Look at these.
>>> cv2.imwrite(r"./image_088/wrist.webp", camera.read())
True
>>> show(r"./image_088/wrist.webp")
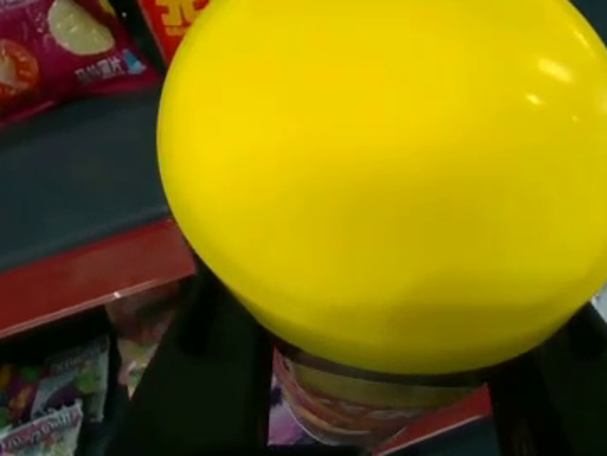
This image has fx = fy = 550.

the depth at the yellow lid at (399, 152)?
approx. 7.1cm
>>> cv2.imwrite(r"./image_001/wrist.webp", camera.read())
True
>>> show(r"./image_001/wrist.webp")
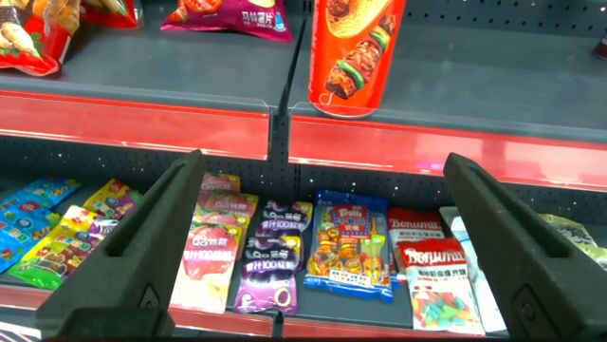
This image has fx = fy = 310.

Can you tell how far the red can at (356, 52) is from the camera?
approx. 22.0cm
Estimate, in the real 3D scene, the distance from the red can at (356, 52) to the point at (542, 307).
approx. 18.8cm
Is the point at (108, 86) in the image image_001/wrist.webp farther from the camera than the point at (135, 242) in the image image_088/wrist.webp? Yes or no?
no
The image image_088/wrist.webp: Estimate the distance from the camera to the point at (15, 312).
approx. 35.1cm
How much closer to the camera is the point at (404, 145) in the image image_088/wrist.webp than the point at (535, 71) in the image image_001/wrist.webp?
29.1cm
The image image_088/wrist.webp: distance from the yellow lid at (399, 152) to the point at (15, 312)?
approx. 34.5cm
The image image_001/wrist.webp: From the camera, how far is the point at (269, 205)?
approx. 68.2cm
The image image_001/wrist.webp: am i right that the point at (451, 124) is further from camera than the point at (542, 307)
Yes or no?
yes
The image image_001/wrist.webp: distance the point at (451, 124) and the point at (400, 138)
approx. 4.3cm
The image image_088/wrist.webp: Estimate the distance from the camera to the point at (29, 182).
approx. 40.8cm
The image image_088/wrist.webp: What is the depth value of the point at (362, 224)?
approx. 6.9cm
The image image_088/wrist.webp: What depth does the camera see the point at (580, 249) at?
approx. 6.8cm
